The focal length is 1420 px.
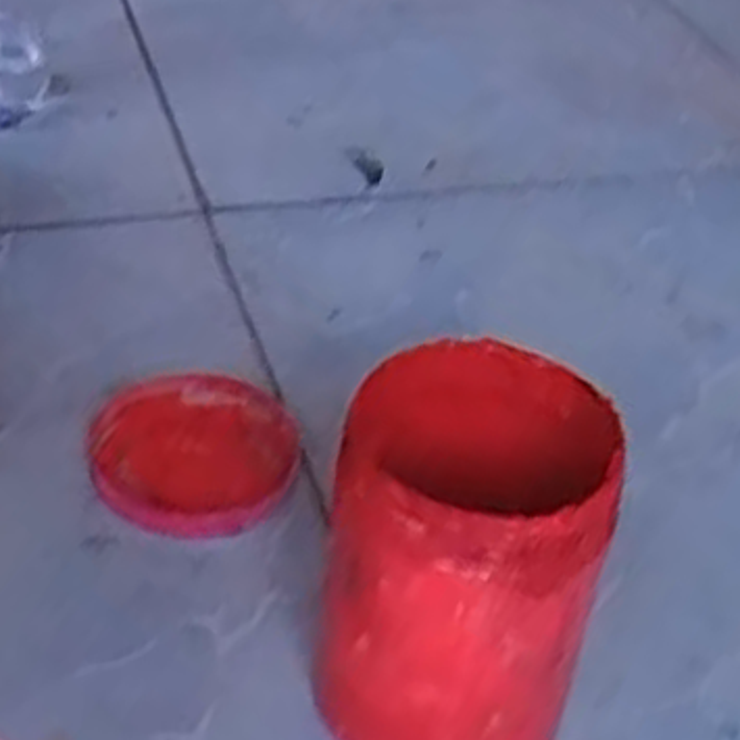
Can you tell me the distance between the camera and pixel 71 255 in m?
0.75

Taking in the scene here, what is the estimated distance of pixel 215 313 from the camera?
0.72m

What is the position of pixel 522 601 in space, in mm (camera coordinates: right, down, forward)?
(46, 71, 450)

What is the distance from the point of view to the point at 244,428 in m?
0.63

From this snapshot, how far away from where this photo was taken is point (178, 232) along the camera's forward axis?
75.9 cm

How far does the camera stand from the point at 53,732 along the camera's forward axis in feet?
1.68

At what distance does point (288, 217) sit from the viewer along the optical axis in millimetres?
755

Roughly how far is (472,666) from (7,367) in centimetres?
29.7

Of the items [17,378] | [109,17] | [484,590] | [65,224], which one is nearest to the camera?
[484,590]

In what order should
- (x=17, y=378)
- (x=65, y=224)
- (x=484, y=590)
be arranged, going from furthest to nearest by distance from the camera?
1. (x=65, y=224)
2. (x=17, y=378)
3. (x=484, y=590)

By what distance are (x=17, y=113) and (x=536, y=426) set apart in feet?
1.54

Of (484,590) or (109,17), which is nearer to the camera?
(484,590)

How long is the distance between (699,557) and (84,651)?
0.27 m

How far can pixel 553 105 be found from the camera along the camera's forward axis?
90.4cm

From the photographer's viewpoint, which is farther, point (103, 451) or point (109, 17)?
point (109, 17)

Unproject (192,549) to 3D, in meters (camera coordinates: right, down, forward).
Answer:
(-0.073, 0.073, 0.586)

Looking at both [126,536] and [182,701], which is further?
[126,536]

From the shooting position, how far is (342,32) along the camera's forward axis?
1.05 meters

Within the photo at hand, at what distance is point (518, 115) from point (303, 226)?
251mm

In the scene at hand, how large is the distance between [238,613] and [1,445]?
13.8cm

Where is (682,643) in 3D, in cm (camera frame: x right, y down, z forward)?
(12.0, 10.5, 57.3)

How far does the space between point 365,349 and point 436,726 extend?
0.24m

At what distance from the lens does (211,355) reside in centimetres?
69.6
